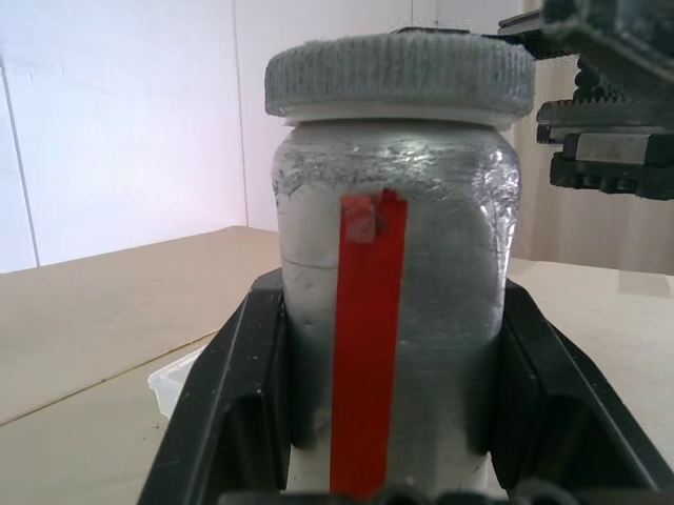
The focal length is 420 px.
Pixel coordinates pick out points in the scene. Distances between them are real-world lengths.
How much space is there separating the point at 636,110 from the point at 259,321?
8.9 centimetres

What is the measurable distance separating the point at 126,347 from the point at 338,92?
339 millimetres

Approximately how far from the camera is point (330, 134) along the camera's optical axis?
0.062 m

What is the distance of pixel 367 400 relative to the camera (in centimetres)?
6.2

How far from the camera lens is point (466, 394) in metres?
0.067

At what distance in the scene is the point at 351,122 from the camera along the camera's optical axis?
0.202ft

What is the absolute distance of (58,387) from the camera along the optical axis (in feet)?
0.891

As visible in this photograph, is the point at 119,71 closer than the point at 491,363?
No

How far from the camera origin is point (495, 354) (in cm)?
6.9

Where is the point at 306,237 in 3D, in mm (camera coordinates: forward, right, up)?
(65, -5, 3)

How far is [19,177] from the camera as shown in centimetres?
56.1

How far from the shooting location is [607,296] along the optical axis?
440mm

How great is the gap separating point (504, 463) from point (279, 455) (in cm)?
3.7

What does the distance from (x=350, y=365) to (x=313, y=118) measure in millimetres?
38

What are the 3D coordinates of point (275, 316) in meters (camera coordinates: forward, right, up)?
(0.071, -0.011, -0.011)

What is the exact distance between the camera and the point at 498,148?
0.206 ft

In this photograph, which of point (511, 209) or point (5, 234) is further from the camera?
point (5, 234)

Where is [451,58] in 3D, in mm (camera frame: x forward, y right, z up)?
(56, 15, 27)

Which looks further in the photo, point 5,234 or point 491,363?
point 5,234
